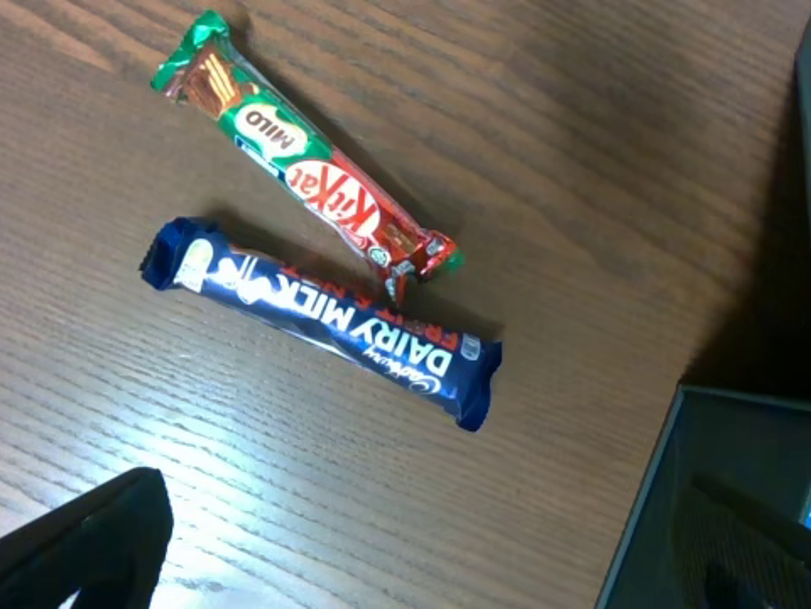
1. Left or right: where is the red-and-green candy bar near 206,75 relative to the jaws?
left
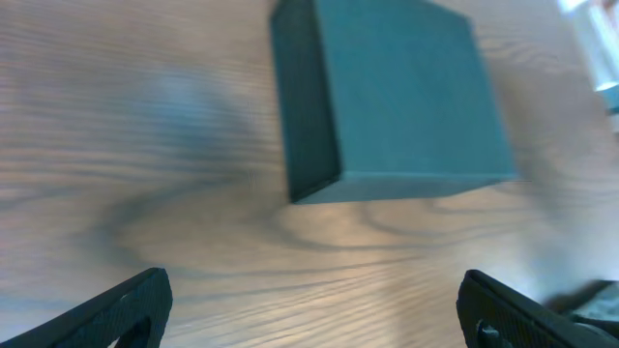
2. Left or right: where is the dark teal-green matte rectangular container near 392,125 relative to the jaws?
right
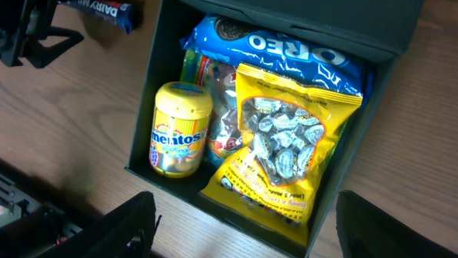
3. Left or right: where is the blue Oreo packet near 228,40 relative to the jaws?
left
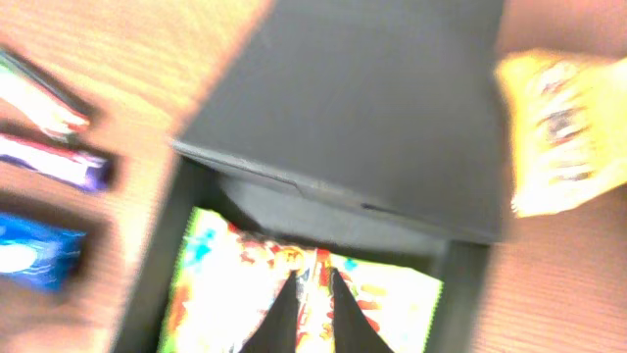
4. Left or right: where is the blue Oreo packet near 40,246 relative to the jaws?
left
